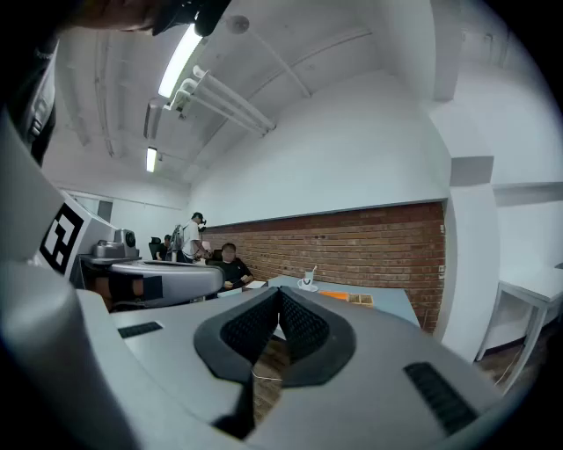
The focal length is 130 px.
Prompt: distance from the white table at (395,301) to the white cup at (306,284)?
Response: 24 inches or so.

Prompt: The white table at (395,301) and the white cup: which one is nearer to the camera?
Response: Pretty sure it's the white table.

